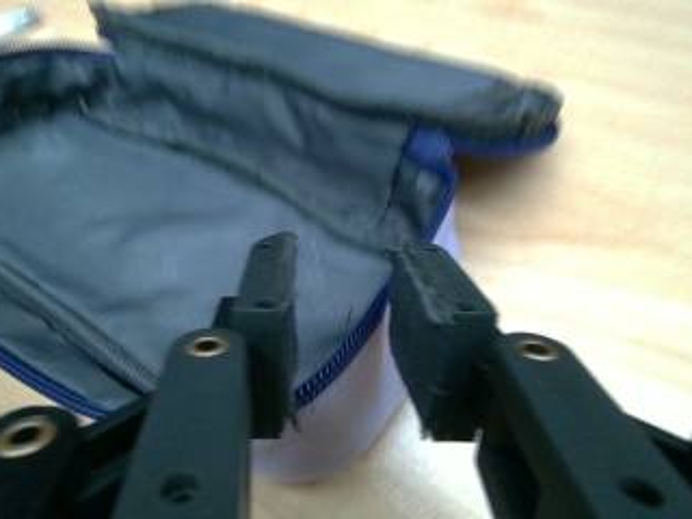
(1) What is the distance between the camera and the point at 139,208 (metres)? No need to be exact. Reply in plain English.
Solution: Along the camera's viewing axis, the point at 139,208 is 0.18 m out.
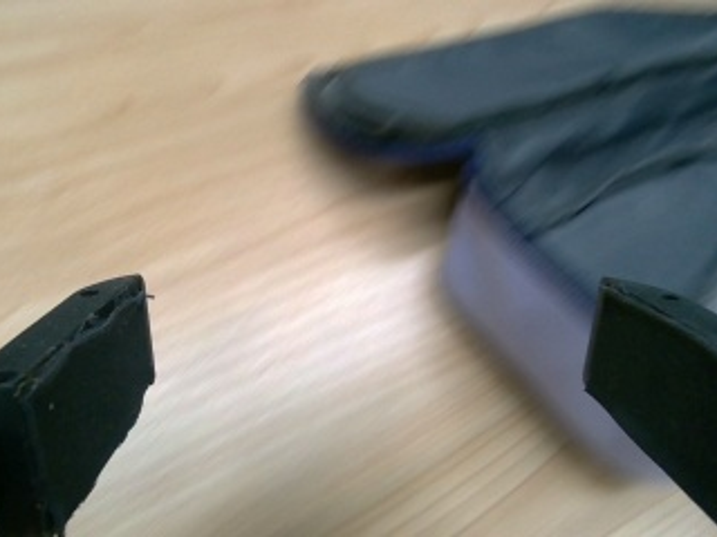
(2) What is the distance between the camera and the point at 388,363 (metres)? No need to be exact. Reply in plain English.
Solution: Along the camera's viewing axis, the point at 388,363 is 0.16 m out.
